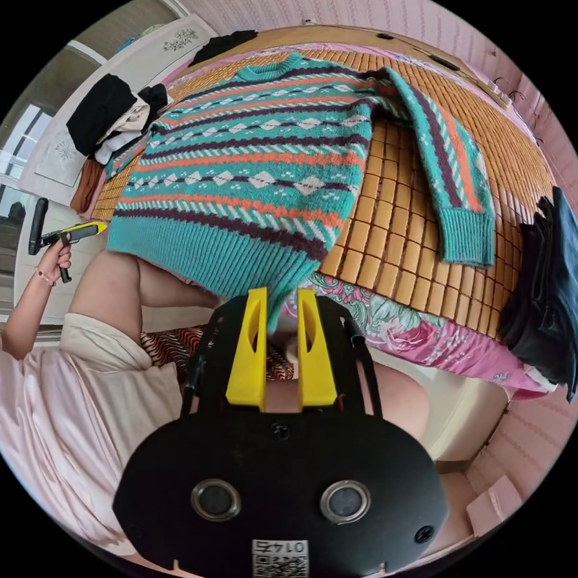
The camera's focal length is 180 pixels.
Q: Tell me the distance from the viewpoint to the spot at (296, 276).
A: 17.4 cm.
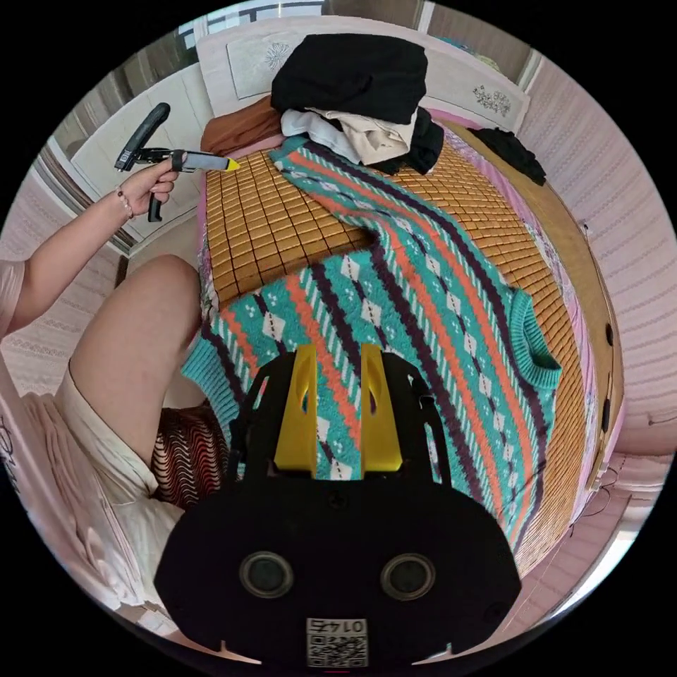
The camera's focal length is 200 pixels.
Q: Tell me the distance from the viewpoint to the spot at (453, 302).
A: 24.4 cm.
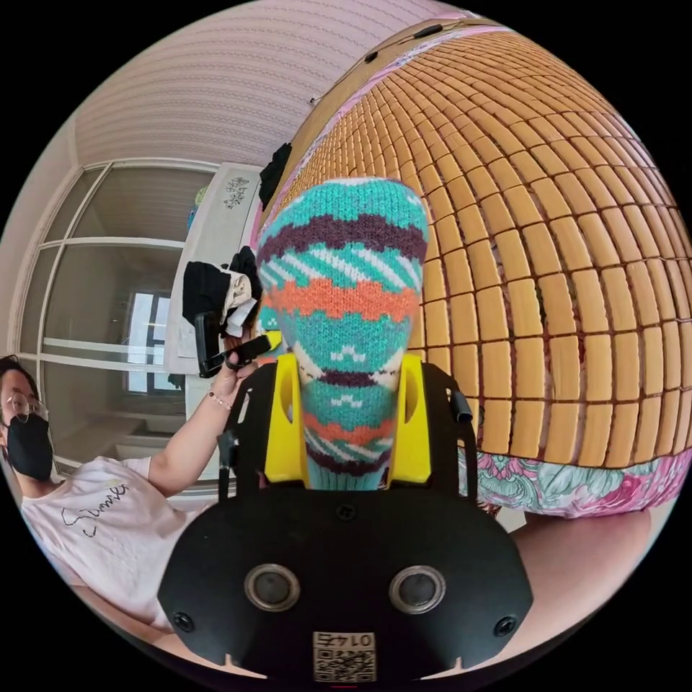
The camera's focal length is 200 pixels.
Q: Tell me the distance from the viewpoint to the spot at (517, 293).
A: 9.9 cm.
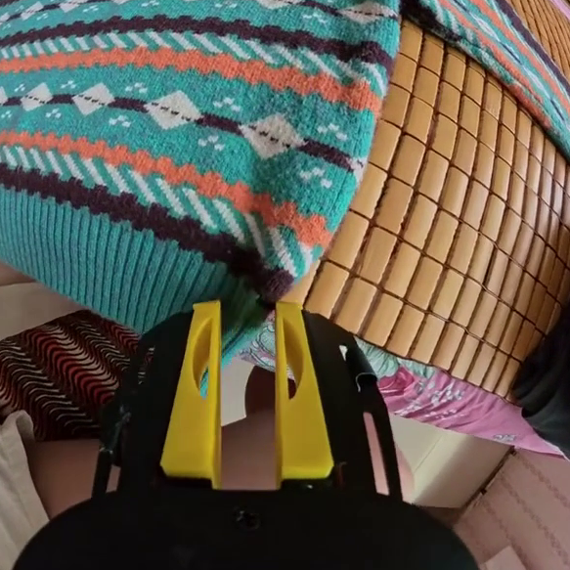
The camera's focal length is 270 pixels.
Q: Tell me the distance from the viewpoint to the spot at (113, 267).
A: 15.7 cm.
